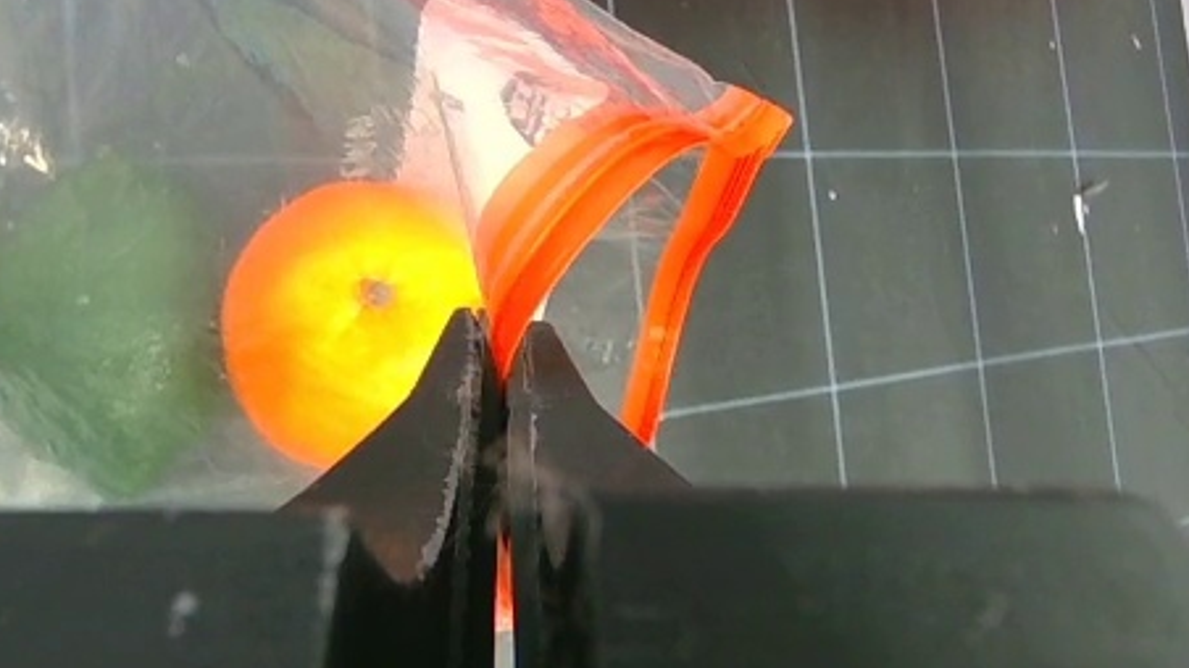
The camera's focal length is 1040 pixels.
Question: For a person standing where the camera is and facing the same way, which hand, right or left, is farther from the dark green fruit at pixel (93, 330)?
Answer: right

Question: Turning the image 90 degrees clockwise, in which half would the dark green fruit at pixel (93, 330) land, top or bottom?
Answer: top

